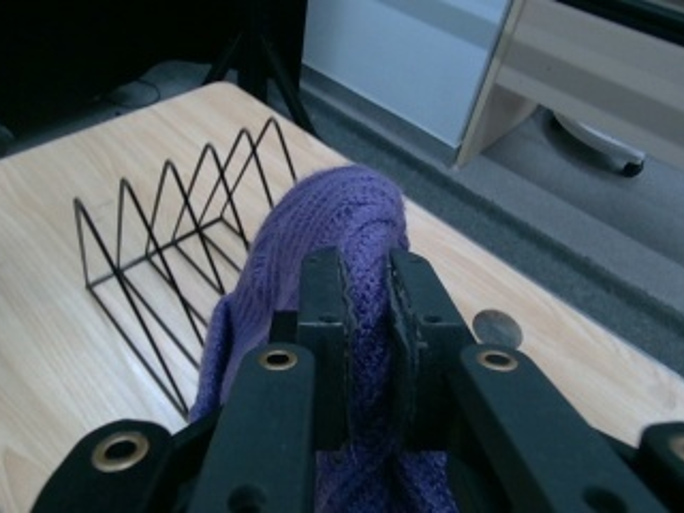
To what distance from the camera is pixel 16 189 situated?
0.511m

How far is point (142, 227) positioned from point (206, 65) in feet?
5.388

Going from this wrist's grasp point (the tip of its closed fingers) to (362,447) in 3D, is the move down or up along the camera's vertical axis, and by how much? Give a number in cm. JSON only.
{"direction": "down", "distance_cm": 2.9}

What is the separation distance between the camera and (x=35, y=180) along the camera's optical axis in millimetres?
524

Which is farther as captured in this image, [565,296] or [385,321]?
[565,296]

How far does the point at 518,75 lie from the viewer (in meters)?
1.345

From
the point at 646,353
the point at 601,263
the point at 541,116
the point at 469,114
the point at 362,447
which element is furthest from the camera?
the point at 541,116

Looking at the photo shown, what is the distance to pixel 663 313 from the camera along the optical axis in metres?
1.307

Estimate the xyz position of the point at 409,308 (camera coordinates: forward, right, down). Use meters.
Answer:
(0.085, 0.012, 0.010)

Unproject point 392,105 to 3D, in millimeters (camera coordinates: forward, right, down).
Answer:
(1678, 179, -542)

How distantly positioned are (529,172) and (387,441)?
1.715 metres

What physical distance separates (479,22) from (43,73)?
129.0 centimetres

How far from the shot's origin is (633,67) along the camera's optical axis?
1.151 metres

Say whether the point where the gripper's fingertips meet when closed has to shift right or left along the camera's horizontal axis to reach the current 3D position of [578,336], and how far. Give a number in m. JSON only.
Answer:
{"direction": "right", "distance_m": 0.231}

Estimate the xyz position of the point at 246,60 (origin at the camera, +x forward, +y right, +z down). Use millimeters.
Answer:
(1567, -326, -668)

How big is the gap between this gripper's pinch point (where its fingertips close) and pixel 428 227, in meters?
0.452

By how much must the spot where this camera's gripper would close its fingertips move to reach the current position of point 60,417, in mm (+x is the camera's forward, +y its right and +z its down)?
(241, -226, 119)

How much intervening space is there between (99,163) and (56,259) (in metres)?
0.158

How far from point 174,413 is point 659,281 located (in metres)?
1.450

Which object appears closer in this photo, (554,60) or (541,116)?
(554,60)

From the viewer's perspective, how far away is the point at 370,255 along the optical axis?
110mm

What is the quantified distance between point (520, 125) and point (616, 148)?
1.158 ft

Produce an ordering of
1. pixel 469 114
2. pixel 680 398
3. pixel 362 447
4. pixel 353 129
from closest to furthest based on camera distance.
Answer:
pixel 362 447
pixel 680 398
pixel 469 114
pixel 353 129

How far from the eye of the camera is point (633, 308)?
51.81 inches

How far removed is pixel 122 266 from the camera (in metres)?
0.457

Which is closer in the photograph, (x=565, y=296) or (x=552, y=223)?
(x=565, y=296)

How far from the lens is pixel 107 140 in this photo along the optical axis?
0.589m
